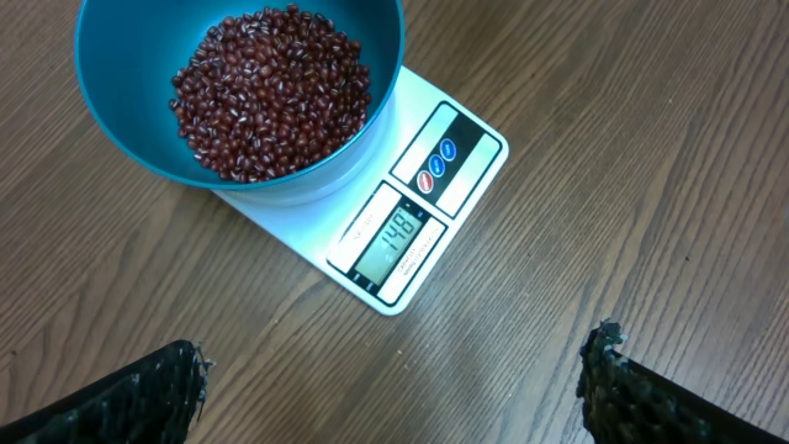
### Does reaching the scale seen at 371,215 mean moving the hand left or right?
That's left.

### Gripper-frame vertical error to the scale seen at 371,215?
The up/down offset of the scale seen at 371,215 from the tool axis, in the end effector's frame, is 4.2 centimeters down.

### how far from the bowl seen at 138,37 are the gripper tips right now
It's 24.6 centimeters.

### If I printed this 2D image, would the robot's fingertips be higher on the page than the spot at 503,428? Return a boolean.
True.

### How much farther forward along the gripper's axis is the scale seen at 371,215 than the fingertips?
It's 17.4 centimeters.

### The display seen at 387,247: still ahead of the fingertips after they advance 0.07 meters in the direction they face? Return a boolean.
true

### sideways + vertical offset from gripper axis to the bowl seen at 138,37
Aligning the claw with the bowl seen at 138,37 in the tool frame takes 15.0 centimeters to the left and 6.8 centimeters up.

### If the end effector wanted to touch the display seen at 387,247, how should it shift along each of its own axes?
You'd move 0.6 centimeters to the left, 6.1 centimeters down and 16.4 centimeters forward.

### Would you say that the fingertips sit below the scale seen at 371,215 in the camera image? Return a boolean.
True.

